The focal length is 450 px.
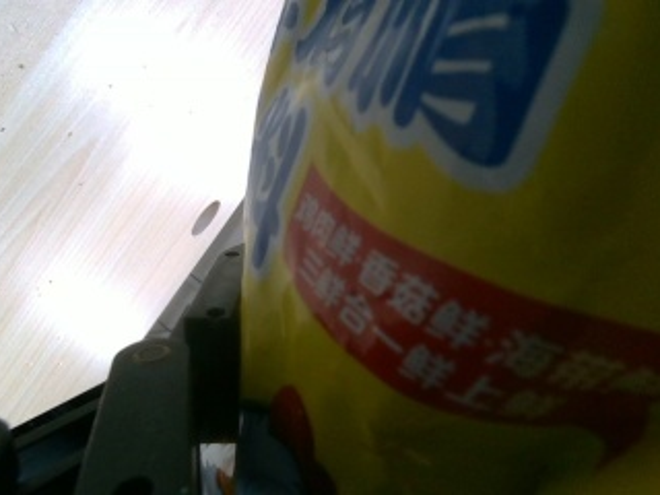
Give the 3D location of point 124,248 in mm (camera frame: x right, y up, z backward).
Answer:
(-126, -1, -269)

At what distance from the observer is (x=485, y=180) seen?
0.154 feet

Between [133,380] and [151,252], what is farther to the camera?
[151,252]

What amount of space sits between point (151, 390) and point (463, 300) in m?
0.049

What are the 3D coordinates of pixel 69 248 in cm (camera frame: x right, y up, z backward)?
(-13.6, -0.1, -22.7)

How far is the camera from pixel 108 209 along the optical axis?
23.7cm

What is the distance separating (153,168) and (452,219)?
237 millimetres

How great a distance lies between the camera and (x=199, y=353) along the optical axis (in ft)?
0.276

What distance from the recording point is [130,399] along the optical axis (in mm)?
65

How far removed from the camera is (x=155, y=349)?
0.253 ft

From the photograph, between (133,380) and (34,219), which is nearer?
(133,380)

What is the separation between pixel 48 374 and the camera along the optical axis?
269 millimetres

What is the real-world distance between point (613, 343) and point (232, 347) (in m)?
0.061

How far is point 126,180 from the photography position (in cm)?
23.9

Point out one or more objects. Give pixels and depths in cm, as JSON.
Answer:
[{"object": "bag", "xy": [496, 207], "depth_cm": 4.7}]

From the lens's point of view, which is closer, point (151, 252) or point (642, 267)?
point (642, 267)

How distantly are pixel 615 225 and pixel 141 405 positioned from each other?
64 mm

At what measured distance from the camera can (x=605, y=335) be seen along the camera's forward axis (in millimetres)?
47
